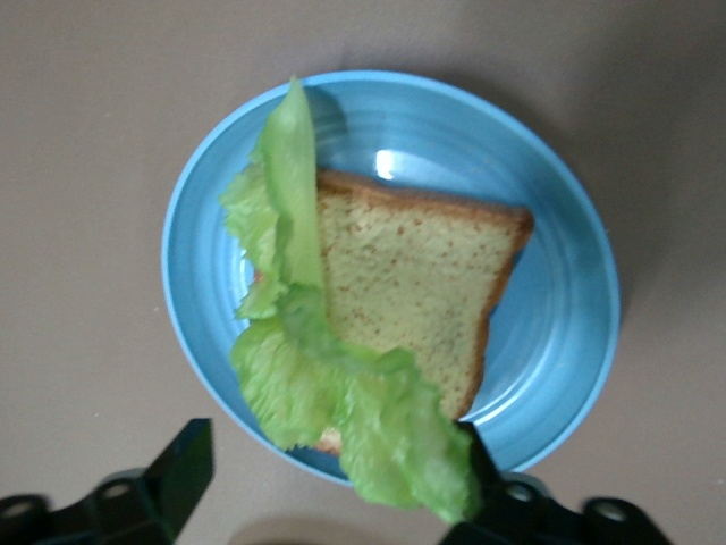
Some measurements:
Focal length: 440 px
Q1. In a Ken Burns effect going from the lettuce @ (309, 383) to the bread @ (420, 261), does the view drift left or right?
A1. right

Q2. Counting objects from the left edge of the photo, would the lettuce @ (309, 383) be counted before the bread @ (420, 261)?
A2. yes

